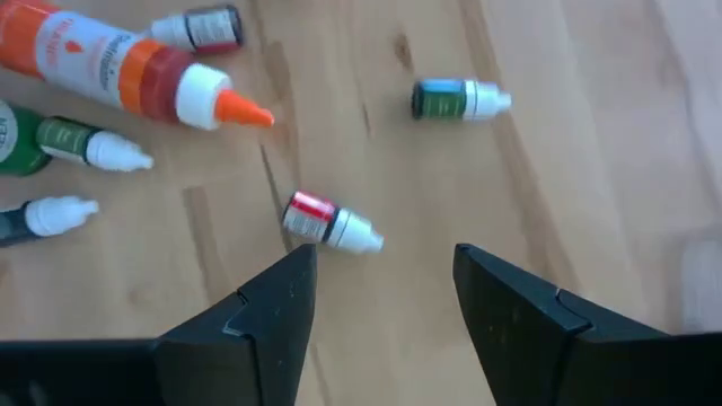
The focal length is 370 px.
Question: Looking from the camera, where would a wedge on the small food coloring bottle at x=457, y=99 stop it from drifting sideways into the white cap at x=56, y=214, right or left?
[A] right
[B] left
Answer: B

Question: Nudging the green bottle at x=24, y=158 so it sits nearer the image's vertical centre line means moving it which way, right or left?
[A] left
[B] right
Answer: B

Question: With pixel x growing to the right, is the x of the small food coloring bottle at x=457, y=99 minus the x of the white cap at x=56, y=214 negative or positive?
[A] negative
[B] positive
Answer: B

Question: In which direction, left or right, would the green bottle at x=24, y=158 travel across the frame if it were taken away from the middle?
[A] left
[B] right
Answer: A

